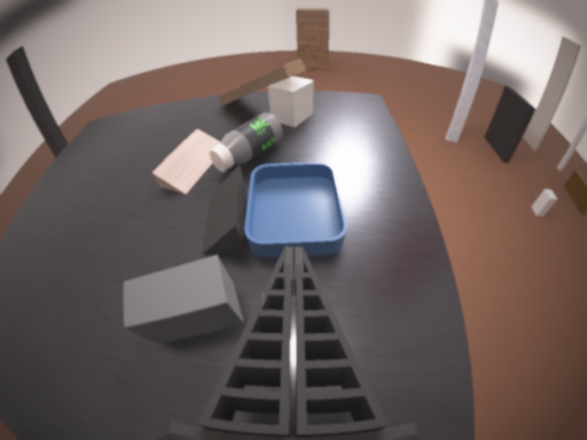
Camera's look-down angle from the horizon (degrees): 52
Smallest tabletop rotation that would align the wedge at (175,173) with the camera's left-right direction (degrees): 69
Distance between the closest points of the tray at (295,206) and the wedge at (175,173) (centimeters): 8
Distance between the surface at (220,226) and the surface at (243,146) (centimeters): 11
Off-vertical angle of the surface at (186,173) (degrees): 63
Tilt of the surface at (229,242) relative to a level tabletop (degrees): 90
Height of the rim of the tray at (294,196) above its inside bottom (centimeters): 2
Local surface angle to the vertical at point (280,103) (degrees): 0
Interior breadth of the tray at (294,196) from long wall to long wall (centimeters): 8
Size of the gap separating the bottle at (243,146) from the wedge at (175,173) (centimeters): 2
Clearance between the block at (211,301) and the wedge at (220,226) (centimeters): 3
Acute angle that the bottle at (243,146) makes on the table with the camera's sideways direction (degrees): 50
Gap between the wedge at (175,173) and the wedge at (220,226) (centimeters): 3
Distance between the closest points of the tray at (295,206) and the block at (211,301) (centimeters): 3
